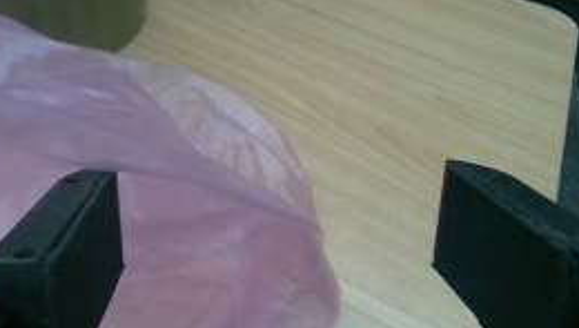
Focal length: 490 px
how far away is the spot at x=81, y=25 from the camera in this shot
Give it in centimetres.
About 26.2 centimetres.
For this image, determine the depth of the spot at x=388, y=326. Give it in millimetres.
Approximately 210 millimetres.
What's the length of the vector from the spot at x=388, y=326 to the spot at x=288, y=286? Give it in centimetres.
approx 4.6 centimetres
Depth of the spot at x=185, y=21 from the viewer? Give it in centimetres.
Roughly 33.9 centimetres from the viewpoint.
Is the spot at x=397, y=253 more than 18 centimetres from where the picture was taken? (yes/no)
yes
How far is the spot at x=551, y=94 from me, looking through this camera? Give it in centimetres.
The spot at x=551, y=94 sits about 35.0 centimetres away.
